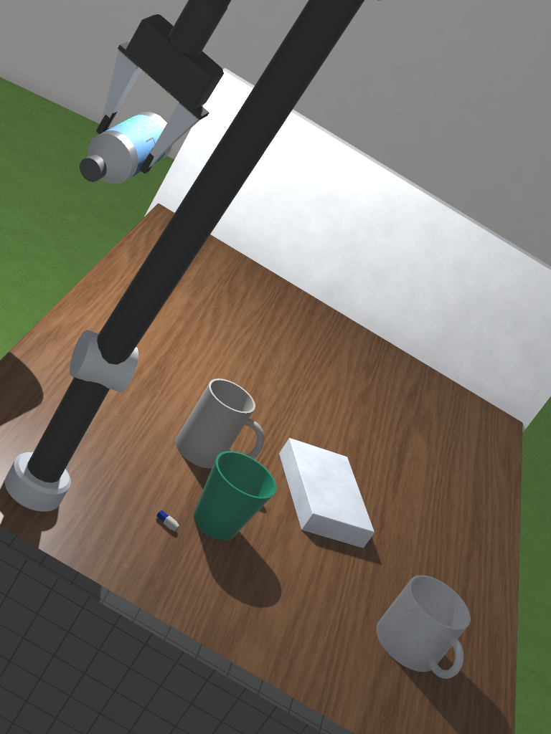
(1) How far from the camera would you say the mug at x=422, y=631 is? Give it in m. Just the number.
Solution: 1.49
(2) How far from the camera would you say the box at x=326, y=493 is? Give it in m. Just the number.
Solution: 1.68
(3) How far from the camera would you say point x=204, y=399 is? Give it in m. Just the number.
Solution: 1.61
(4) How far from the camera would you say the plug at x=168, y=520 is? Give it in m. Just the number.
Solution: 1.49
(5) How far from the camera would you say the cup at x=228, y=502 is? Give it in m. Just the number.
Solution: 1.49
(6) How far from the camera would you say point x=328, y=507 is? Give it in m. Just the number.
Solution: 1.65
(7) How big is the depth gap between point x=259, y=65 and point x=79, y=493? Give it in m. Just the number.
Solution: 2.79
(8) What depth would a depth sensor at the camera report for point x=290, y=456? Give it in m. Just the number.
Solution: 1.73
